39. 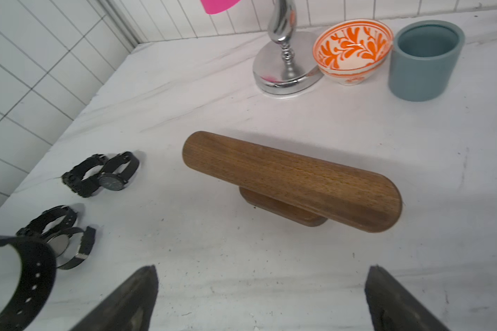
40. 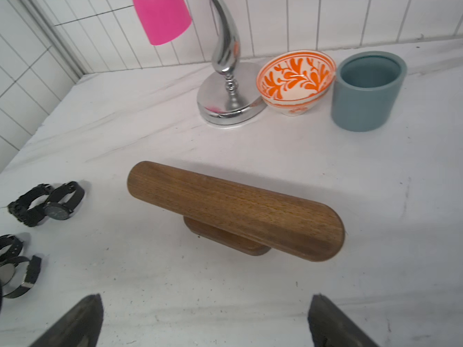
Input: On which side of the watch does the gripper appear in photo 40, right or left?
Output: right
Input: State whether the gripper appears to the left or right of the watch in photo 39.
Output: right
